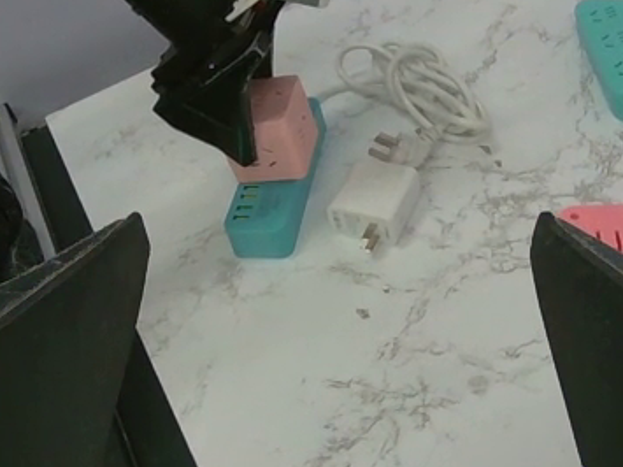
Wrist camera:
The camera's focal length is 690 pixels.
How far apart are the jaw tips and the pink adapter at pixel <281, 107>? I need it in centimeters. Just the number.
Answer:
36.5
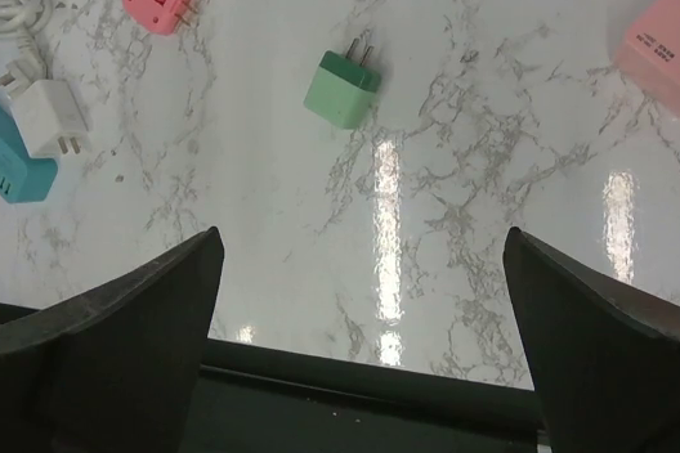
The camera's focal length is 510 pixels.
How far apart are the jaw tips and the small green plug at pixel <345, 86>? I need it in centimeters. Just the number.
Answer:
21.7
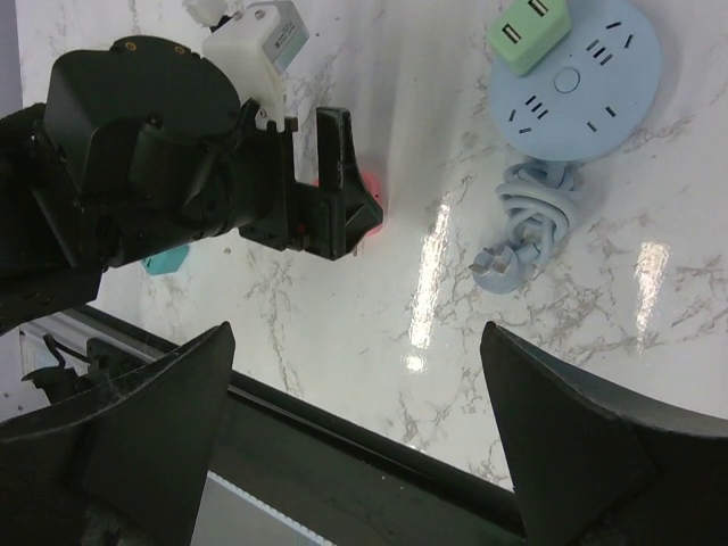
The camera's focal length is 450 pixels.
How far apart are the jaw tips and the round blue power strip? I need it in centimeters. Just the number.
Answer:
23.2
